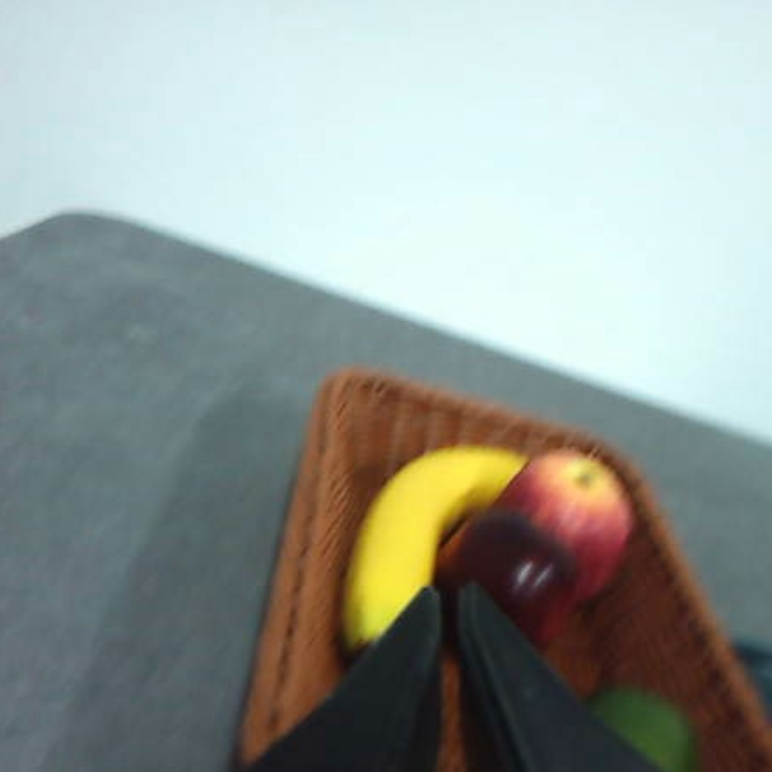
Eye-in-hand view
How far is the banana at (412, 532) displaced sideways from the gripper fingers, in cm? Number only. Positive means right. -1.9
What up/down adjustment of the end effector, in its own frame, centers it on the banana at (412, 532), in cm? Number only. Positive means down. 10.4
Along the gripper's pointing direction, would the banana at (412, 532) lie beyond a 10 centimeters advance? yep
